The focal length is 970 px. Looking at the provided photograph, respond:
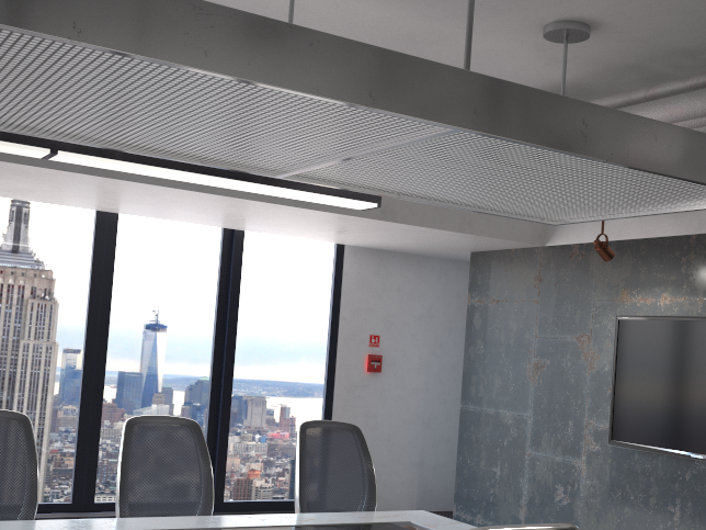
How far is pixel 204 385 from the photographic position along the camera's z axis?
28.2 ft

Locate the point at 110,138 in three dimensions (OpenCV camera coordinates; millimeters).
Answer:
(-954, -494, 3843)

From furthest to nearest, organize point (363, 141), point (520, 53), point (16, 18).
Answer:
1. point (520, 53)
2. point (363, 141)
3. point (16, 18)

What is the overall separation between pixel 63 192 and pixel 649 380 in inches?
173

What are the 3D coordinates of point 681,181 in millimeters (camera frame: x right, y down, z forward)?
(1294, -327, 3853)

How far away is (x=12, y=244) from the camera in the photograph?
7.82m

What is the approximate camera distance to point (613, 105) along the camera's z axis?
5823 millimetres

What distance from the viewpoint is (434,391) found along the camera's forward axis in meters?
9.77

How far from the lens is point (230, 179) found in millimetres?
5534

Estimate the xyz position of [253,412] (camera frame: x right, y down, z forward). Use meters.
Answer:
(-0.90, 1.33, 8.78)

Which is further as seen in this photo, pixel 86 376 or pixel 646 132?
pixel 86 376

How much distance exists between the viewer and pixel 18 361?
779cm

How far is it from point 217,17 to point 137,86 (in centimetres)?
42

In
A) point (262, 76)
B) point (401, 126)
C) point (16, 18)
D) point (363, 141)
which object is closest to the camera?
point (16, 18)

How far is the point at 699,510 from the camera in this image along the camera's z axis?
6.49 metres

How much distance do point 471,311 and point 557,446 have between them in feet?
5.36

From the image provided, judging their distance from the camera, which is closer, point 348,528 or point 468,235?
point 348,528

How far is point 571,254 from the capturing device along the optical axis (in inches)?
309

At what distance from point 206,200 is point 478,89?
13.1ft

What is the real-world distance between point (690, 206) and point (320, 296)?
5159mm

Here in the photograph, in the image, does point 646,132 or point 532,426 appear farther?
point 532,426

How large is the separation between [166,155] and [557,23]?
2.29 metres

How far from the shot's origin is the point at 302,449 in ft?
16.6
